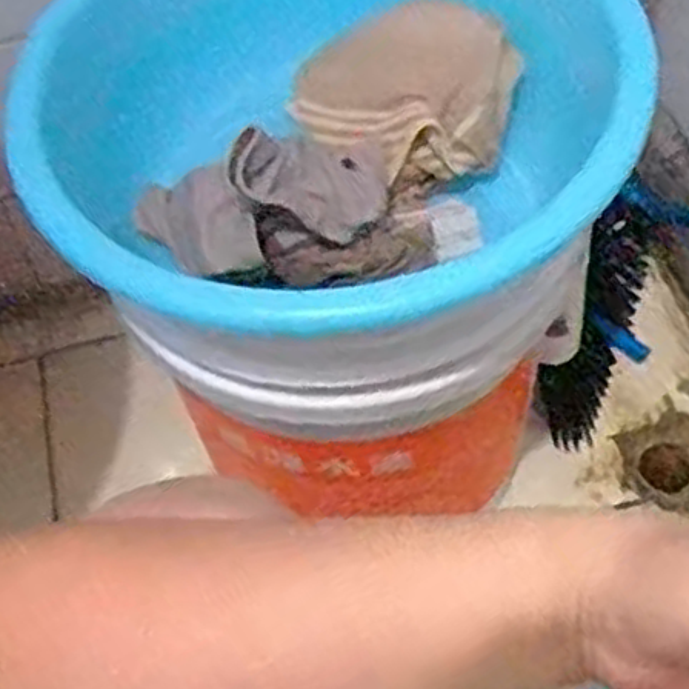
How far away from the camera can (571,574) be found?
287 mm

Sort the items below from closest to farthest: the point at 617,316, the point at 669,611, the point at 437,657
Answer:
the point at 669,611
the point at 437,657
the point at 617,316

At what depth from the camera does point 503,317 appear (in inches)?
21.27

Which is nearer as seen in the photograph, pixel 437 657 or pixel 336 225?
pixel 437 657

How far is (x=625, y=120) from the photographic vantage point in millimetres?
504

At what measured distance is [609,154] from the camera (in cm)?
49.4

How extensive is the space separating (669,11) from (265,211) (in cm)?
45.9

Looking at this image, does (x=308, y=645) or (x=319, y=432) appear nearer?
(x=308, y=645)

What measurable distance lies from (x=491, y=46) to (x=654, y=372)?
1.336 ft

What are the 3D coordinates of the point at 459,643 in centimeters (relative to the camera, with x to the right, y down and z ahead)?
(3.5, 9.2, 31.2)

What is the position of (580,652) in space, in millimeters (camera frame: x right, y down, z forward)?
(69, 90, 295)

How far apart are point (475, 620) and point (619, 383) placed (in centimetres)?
65.3

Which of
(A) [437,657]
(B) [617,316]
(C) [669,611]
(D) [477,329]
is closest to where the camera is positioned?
(C) [669,611]

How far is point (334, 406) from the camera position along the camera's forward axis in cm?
56.1

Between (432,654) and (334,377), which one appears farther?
(334,377)

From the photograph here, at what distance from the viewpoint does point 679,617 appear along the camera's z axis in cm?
26.0

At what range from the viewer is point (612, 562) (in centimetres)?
27.6

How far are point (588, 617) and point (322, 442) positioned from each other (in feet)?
1.07

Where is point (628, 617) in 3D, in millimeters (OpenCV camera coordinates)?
(77, 74, 275)

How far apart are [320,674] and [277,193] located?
29.1 centimetres

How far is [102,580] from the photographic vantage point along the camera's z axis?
331 millimetres

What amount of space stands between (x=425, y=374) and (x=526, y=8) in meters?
0.24

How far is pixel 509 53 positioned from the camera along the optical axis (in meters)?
0.62
